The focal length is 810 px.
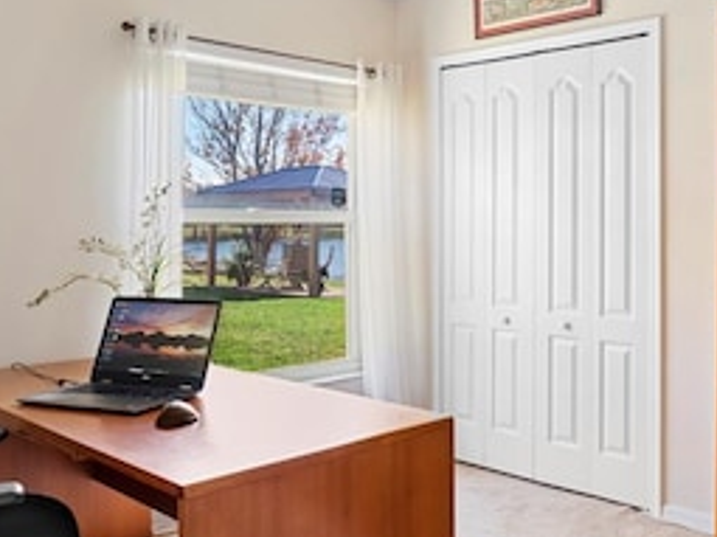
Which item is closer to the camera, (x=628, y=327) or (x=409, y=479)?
(x=409, y=479)

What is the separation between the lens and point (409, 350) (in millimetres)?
4513

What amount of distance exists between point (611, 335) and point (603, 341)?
0.05 m

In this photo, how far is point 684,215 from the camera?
335 centimetres

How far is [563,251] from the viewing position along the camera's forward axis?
12.6 ft

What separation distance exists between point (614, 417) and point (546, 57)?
5.71 feet

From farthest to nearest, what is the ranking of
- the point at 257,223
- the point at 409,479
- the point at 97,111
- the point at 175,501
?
the point at 257,223 → the point at 97,111 → the point at 409,479 → the point at 175,501

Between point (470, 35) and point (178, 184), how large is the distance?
1708 millimetres

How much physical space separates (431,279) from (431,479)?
8.05ft

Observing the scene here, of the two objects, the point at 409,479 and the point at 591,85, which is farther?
the point at 591,85

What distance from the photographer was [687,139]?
10.9ft

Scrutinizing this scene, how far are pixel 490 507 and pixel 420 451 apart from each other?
5.84ft

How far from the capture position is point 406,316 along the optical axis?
449cm

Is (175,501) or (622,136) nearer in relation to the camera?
(175,501)

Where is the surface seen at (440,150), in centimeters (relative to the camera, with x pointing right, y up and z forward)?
(46, 65, 441)

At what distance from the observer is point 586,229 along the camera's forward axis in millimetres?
3734

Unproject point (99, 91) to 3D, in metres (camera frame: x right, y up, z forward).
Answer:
(-1.03, 0.73, 3.41)

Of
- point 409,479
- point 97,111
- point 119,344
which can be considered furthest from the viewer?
point 97,111

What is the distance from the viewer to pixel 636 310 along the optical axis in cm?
354

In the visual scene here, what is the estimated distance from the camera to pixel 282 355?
426cm

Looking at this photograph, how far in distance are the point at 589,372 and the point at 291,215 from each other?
65.8 inches

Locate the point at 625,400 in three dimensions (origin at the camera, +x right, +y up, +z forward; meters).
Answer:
(1.22, -0.60, 3.61)

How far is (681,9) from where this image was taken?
10.8ft
